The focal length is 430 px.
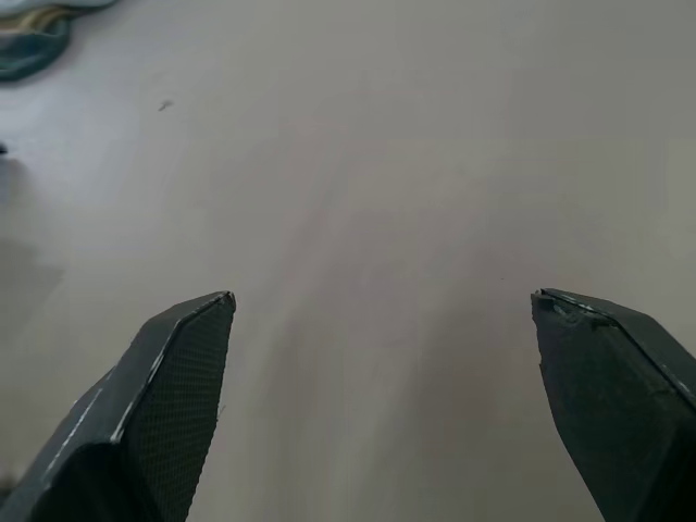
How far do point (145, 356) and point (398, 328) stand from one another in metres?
0.084

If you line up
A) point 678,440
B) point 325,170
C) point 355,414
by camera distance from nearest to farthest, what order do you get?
point 678,440 → point 355,414 → point 325,170

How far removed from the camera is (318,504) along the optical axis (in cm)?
10.7

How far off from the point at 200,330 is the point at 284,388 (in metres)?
0.056

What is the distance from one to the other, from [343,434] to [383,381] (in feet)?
0.062

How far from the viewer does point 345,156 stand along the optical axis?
186 mm

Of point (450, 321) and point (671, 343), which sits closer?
point (671, 343)

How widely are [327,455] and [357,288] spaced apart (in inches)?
2.12

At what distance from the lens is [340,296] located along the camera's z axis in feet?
0.480

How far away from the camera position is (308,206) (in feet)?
0.570

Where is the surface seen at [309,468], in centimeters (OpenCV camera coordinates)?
(-0.9, 5.6, 11.4)

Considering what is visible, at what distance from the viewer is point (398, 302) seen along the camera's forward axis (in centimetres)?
14.0

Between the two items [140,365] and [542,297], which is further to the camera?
[542,297]

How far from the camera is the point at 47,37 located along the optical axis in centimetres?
33.2

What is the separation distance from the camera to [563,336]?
8.4cm

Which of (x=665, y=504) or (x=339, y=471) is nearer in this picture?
(x=665, y=504)

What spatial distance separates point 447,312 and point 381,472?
50 millimetres

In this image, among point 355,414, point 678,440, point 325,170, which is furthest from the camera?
point 325,170

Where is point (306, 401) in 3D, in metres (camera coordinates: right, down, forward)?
(-0.011, 0.042, 0.127)

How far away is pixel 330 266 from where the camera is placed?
15.4cm

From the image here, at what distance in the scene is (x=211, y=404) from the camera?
0.277ft

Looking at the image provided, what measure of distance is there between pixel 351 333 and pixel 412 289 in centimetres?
2.4

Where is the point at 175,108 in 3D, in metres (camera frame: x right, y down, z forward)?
(-0.096, -0.088, 0.244)
